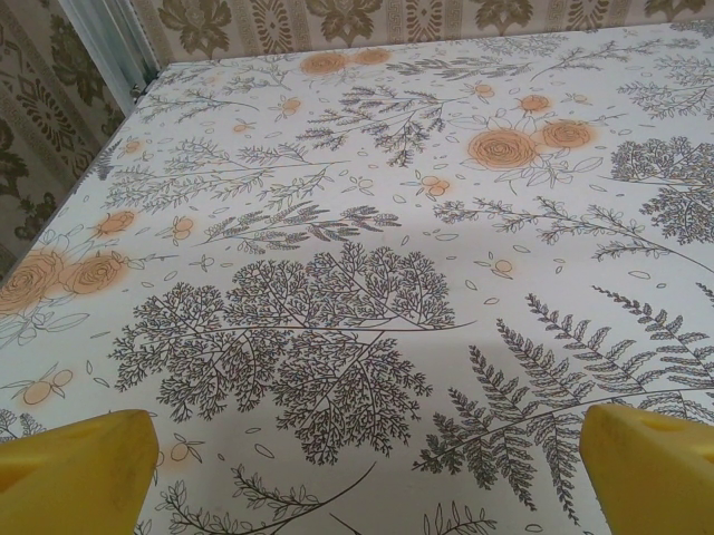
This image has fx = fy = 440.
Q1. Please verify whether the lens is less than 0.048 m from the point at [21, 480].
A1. No.

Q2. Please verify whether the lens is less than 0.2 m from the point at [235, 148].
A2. No.

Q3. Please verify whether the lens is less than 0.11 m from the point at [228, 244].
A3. No.

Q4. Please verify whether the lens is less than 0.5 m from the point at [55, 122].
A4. Yes.

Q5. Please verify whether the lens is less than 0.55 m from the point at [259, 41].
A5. Yes.

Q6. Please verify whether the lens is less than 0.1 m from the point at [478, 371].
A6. No.

